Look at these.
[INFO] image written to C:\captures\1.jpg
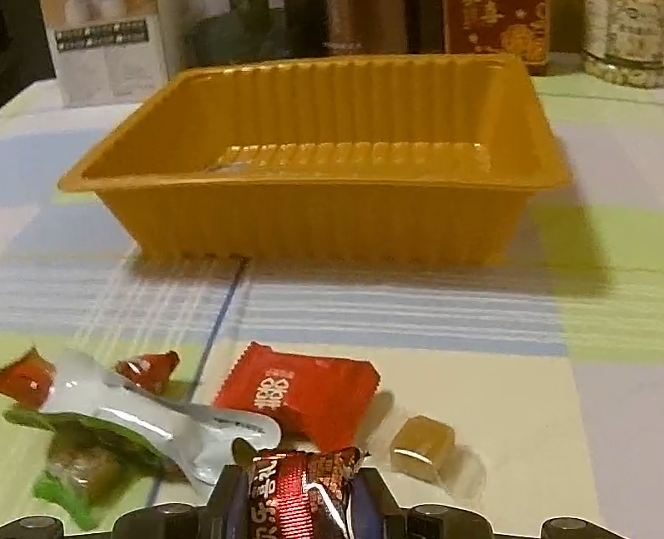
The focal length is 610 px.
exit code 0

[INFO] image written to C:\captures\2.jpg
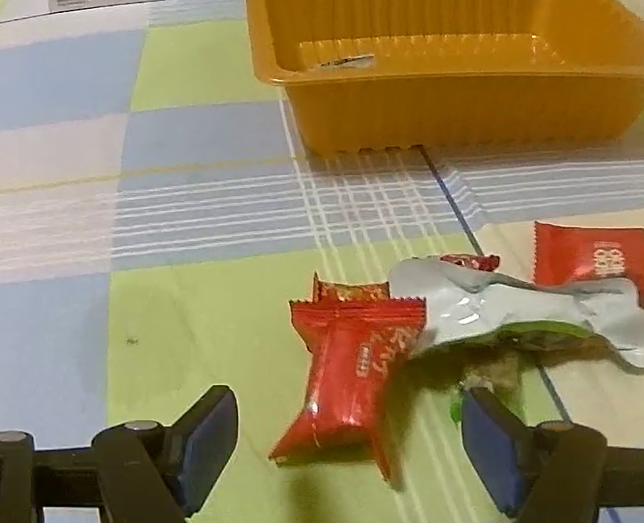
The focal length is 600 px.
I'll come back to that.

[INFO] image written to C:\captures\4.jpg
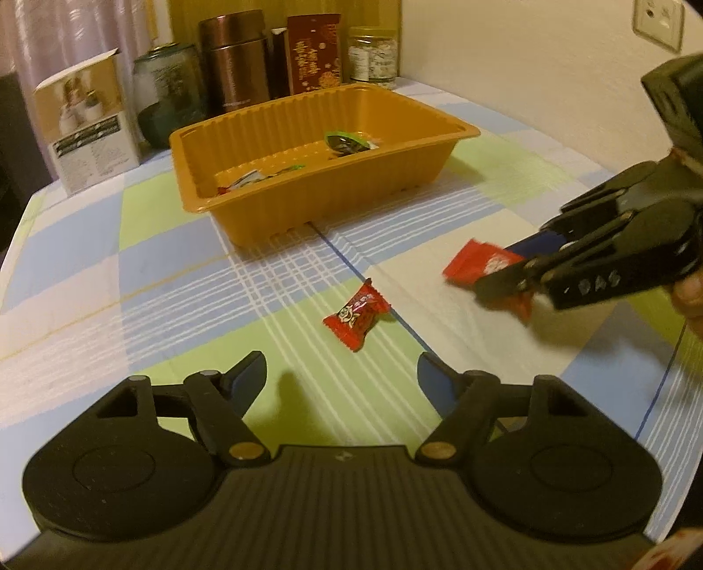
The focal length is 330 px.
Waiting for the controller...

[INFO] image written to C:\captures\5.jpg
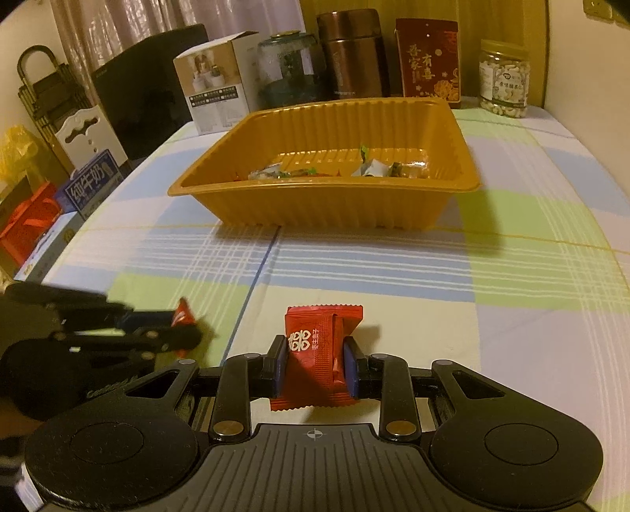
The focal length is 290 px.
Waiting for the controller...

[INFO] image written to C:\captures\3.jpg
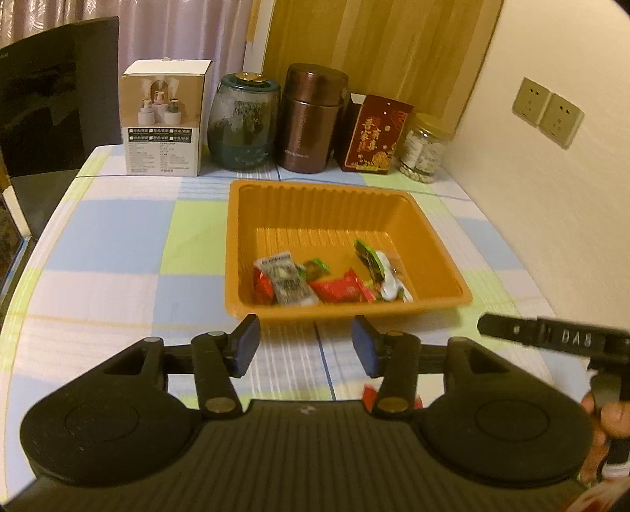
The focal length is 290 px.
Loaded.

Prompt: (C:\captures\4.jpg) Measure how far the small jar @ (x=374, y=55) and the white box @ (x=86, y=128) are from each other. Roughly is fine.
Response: 515 millimeters

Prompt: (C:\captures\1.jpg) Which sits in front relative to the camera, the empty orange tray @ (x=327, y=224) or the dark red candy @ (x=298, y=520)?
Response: The dark red candy

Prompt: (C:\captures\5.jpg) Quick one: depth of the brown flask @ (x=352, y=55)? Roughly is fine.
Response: 388 millimeters

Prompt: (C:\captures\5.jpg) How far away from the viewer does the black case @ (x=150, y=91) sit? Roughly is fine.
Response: 631 millimeters

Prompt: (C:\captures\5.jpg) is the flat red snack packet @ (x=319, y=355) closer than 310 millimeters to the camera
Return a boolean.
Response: True

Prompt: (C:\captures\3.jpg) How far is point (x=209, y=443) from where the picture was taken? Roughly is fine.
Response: 47 millimeters

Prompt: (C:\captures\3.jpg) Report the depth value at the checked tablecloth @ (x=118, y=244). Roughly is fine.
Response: 330 millimeters

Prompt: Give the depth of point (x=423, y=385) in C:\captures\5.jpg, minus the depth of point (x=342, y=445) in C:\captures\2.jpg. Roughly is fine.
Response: -129 millimeters

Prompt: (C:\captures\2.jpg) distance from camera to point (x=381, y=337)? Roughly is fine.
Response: 210 millimeters

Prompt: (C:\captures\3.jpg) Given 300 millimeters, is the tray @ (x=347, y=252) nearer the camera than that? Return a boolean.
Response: False

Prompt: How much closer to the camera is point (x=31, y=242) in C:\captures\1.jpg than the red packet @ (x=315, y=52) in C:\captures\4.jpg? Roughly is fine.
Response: 71 millimeters

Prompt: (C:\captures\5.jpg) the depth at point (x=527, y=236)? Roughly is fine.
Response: 217 millimeters

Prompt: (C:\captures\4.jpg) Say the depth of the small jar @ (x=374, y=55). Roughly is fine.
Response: 525 millimeters

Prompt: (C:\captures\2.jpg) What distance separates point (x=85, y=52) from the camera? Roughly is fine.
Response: 444 millimeters

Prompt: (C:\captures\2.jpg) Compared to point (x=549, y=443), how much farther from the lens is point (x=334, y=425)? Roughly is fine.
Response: 96 millimeters

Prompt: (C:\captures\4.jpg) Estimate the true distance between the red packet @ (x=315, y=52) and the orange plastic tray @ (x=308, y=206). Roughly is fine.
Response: 397 millimeters

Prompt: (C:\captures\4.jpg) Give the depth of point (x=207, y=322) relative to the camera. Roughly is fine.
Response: 209 millimeters

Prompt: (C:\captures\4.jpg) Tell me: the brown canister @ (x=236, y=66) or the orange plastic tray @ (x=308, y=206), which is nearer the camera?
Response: The orange plastic tray

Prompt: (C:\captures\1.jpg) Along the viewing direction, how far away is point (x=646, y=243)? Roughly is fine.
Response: 348 millimeters

